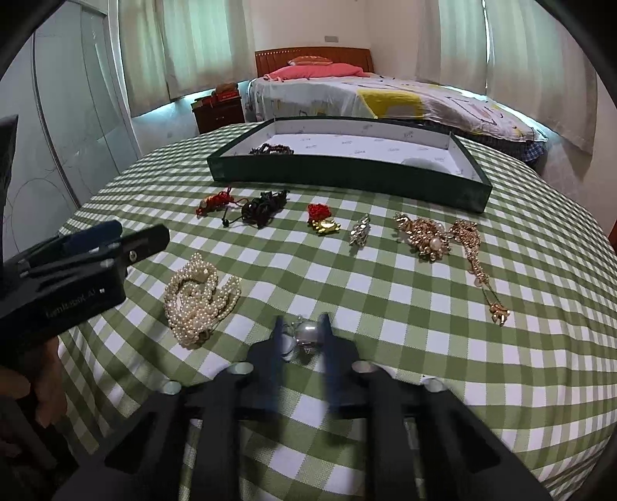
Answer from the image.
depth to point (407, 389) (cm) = 6.7
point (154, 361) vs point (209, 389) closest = point (209, 389)
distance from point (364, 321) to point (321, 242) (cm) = 7.3
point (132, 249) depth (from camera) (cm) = 10.9
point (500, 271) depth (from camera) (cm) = 13.9
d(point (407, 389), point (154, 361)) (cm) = 14.1
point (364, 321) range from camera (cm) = 13.0
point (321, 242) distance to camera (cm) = 17.9
